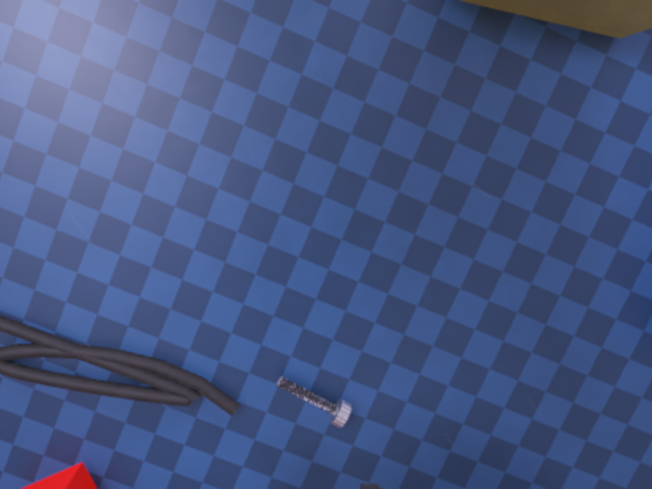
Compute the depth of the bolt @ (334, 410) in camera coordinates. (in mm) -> about 269 millimetres
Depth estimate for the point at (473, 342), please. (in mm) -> about 276 millimetres
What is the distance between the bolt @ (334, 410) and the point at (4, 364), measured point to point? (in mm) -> about 149 millimetres
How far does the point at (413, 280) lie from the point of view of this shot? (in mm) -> about 270 millimetres
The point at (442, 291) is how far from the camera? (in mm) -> about 271 millimetres
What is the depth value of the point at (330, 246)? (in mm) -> about 265 millimetres
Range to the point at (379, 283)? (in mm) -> about 269 millimetres
